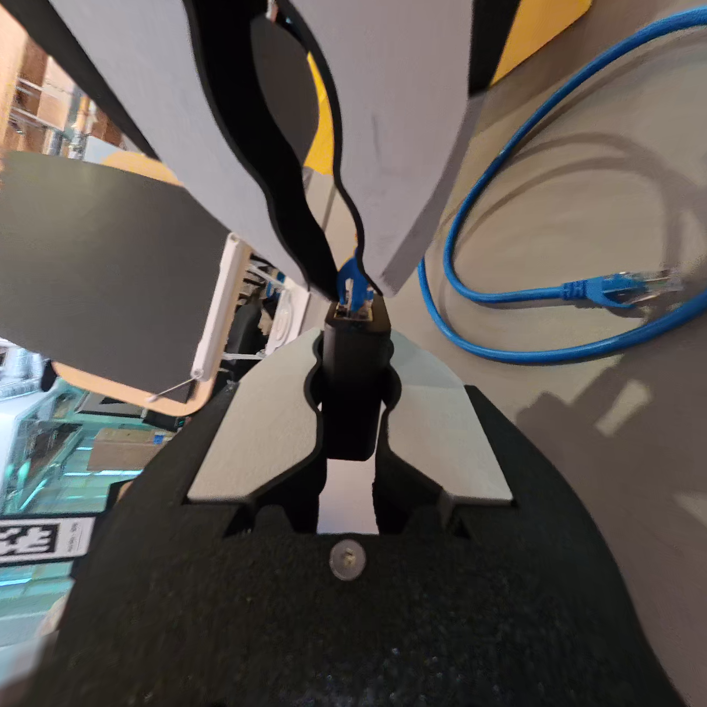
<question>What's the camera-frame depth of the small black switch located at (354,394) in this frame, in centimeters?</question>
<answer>9.8 centimeters.</answer>
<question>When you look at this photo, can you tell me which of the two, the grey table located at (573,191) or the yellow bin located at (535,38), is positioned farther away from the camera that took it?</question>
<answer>The yellow bin.</answer>
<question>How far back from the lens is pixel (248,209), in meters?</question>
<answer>0.071 meters.</answer>
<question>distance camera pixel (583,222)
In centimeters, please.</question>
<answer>15.4 centimeters.</answer>
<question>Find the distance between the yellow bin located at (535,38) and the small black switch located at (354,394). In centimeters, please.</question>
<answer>26.7 centimeters.</answer>
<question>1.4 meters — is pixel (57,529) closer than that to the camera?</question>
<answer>Yes.</answer>
